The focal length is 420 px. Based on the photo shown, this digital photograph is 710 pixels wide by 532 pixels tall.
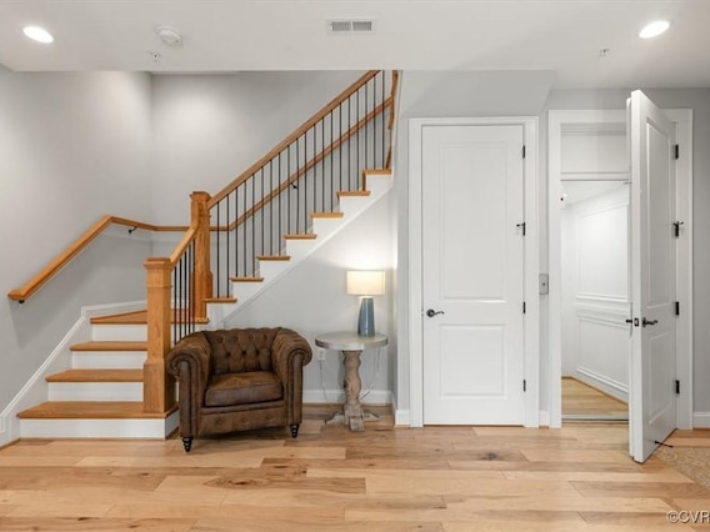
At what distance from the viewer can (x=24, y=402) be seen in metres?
3.22

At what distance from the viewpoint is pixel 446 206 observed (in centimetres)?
354

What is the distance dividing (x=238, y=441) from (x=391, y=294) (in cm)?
184

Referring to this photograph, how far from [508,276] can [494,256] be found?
201 millimetres

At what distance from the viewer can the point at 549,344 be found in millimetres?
3548

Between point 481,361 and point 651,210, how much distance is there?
166 cm

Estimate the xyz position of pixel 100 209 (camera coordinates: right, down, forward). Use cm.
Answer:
(-266, -59, 434)

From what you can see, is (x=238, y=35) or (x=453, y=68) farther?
(x=453, y=68)

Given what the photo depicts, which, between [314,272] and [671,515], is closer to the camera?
[671,515]

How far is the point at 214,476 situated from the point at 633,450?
282 cm

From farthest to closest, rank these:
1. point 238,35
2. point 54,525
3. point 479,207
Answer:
1. point 479,207
2. point 238,35
3. point 54,525

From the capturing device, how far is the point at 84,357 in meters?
3.76

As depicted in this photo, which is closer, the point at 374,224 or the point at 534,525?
the point at 534,525

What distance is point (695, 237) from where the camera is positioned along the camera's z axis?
3.56 meters

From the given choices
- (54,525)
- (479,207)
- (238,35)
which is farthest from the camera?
(479,207)

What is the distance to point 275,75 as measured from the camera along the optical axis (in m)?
5.34

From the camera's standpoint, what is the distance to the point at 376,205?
413 cm

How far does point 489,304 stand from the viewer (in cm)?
354

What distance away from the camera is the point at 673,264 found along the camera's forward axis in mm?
3436

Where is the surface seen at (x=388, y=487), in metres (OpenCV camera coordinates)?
(0.20, 1.32, 2.50)

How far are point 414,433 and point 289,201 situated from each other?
312 centimetres

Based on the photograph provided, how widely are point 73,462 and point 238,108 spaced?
4227mm

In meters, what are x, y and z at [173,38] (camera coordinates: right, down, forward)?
(-1.11, -1.39, 2.54)
